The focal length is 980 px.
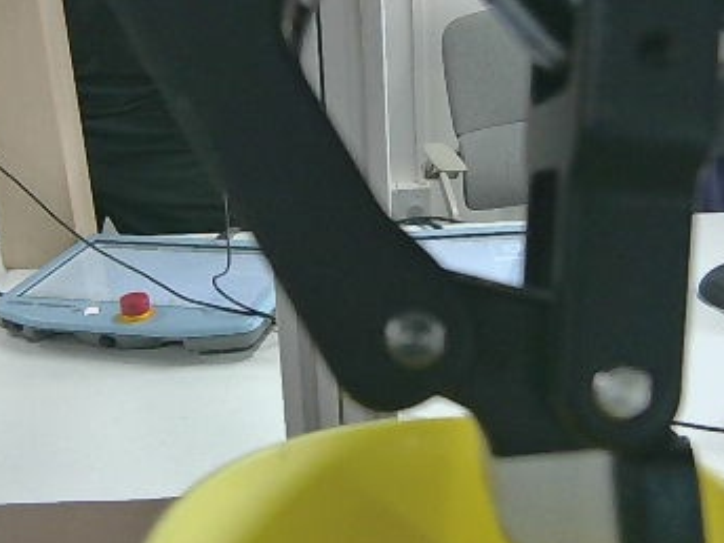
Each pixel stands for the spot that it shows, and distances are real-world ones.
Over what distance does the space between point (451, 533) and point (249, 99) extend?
7.5 cm

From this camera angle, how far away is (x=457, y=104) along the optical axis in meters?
2.089

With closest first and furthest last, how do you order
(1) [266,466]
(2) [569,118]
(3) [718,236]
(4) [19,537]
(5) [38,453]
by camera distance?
1. (2) [569,118]
2. (1) [266,466]
3. (4) [19,537]
4. (5) [38,453]
5. (3) [718,236]

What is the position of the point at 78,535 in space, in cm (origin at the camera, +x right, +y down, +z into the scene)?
(-16.0, 14.9, 56.7)

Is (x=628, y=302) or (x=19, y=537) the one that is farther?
(x=19, y=537)

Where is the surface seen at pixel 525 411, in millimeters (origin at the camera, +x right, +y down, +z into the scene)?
(19, 17, 117)

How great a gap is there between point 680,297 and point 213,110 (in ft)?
0.190

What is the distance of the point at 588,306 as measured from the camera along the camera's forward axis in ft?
0.367

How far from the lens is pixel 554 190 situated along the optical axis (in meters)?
0.117

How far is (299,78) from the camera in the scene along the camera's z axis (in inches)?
4.48

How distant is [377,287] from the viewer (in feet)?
0.385

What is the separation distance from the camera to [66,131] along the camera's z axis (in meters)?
1.171

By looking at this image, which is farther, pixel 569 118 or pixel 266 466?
pixel 266 466

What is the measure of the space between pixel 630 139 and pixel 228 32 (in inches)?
1.85

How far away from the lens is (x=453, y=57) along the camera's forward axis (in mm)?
2048

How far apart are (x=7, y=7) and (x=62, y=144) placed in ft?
0.544

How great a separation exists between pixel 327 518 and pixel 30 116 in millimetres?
1078

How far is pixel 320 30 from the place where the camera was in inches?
17.93

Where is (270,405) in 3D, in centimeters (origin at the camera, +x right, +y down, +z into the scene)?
(-8.1, 11.8, 88.3)

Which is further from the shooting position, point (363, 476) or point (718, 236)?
point (718, 236)

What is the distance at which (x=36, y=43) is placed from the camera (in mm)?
1100

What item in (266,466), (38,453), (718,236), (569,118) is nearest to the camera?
(569,118)

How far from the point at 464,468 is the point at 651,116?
0.067 meters
